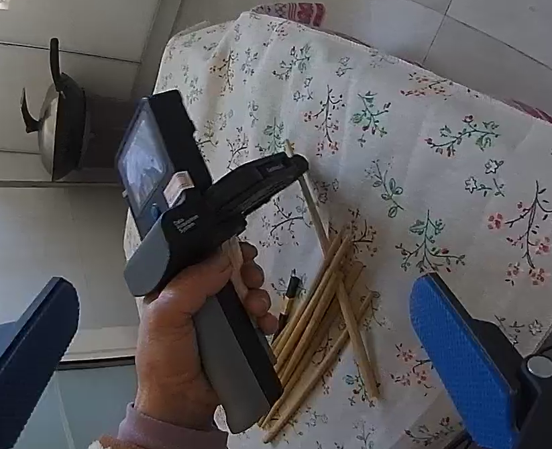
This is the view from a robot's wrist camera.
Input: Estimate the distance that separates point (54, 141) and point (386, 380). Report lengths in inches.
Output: My estimate is 40.3 inches.
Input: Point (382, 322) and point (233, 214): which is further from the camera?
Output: The farther one is point (382, 322).
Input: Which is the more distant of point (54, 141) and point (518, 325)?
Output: point (54, 141)
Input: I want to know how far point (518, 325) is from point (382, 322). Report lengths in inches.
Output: Roughly 4.4 inches in a straight line.
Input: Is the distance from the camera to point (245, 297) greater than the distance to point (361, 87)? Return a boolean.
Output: False
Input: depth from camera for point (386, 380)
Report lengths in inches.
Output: Close to 11.9 inches.
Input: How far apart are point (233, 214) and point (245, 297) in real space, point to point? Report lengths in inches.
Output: It's about 2.2 inches.
